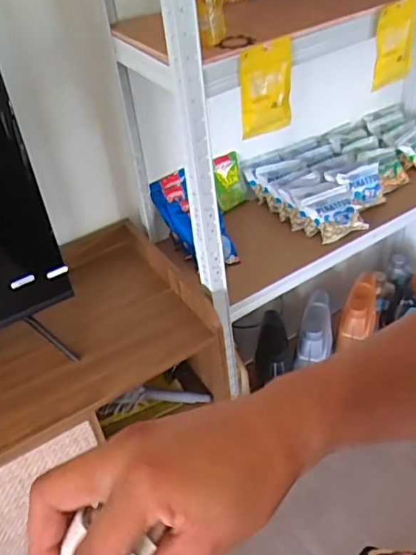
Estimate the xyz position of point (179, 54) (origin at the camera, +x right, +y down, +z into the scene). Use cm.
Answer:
(-4.3, -33.1, 79.0)

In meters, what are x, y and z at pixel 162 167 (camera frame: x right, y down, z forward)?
(-0.100, -0.241, 1.177)

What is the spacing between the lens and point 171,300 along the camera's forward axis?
3.623 ft

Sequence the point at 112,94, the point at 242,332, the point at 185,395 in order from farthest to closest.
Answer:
the point at 242,332, the point at 185,395, the point at 112,94

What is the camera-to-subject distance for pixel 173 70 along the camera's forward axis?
822mm

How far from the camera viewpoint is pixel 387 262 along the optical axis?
64.81 inches

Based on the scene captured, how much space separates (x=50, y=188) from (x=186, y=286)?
36.1 centimetres

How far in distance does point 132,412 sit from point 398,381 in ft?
3.10

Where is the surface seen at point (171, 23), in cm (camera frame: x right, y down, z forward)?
(-5.3, -36.7, 76.7)

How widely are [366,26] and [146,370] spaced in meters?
0.71

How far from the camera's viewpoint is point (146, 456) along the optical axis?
0.869ft

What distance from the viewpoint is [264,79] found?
936 millimetres

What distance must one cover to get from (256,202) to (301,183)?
4.99 inches

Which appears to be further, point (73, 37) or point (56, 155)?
point (56, 155)

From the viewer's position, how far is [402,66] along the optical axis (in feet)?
3.28

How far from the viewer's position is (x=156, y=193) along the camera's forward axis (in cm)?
124.2

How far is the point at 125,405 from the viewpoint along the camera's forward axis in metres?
1.20

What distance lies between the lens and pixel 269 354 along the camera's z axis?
173.7 cm

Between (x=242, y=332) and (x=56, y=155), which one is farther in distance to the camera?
(x=242, y=332)

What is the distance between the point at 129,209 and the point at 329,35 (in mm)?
575

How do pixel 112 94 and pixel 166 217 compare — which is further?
pixel 166 217

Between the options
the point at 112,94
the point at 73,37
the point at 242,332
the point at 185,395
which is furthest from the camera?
the point at 242,332

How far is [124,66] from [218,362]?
2.098ft
